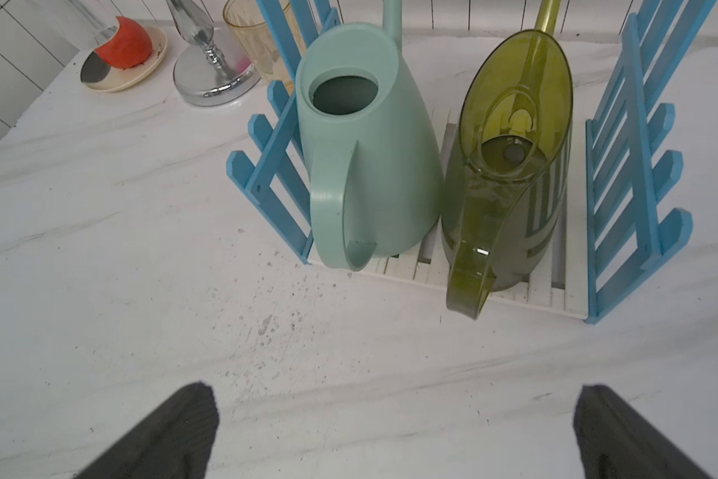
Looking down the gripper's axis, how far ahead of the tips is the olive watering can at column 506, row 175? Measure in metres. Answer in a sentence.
The approach-axis offset between the TCP and the olive watering can at column 506, row 175 is 0.169 metres.

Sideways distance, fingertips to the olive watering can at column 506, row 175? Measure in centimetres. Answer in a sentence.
The lateral offset of the olive watering can at column 506, row 175 from the gripper fingertips is 7.1 centimetres right.

